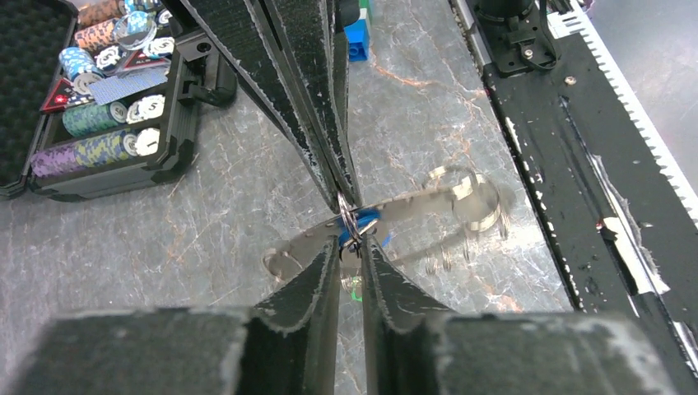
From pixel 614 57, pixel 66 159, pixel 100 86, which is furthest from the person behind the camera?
pixel 100 86

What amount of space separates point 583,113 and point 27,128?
0.69 m

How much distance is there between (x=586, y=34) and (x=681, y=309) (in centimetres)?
30.4

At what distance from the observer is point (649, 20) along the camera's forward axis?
392 millimetres

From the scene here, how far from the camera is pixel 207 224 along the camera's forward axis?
0.43 metres

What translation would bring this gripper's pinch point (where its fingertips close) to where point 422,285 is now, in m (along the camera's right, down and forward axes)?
(0.068, 0.066, 0.196)

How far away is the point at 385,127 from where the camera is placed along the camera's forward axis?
1.379 ft

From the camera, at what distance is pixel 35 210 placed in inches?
19.64

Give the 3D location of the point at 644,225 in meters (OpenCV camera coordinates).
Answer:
(0.262, 0.025, 0.318)

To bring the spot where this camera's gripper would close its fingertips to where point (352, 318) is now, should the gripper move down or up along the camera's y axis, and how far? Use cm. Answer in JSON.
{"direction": "down", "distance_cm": 9.9}

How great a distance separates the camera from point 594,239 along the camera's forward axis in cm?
32.5

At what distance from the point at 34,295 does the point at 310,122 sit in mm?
529

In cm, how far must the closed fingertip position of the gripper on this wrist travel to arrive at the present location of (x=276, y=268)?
25.7

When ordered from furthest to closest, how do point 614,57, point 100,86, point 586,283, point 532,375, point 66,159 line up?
point 100,86 > point 66,159 > point 614,57 > point 586,283 > point 532,375

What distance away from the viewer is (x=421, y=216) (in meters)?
0.37

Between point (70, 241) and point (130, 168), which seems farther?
point (70, 241)

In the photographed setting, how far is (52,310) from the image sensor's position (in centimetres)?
43.1

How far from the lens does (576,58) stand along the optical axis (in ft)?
1.29

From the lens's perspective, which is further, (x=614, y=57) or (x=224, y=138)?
(x=224, y=138)

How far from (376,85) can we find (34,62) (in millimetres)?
502

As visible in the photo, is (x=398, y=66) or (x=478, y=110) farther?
(x=398, y=66)

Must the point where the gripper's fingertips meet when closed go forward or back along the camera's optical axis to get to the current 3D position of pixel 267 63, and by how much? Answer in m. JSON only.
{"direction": "back", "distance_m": 0.043}

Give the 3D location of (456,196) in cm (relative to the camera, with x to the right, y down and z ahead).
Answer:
(10.5, -0.2, 36.8)

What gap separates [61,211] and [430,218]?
498mm

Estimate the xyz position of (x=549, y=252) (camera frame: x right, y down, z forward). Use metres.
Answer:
(0.182, 0.050, 0.331)

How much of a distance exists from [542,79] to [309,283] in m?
0.41

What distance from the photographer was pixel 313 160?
4.82 inches
